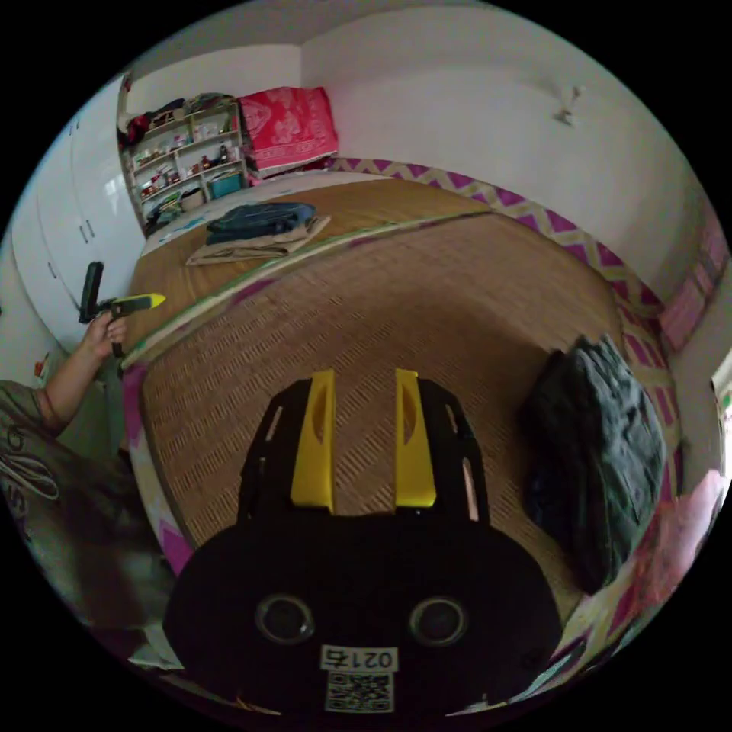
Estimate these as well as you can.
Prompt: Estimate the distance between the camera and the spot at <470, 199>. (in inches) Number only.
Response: 57.8

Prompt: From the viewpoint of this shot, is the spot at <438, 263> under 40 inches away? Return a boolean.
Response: True

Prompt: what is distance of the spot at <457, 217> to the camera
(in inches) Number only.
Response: 39.6

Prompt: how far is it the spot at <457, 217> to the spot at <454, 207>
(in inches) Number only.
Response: 10.4

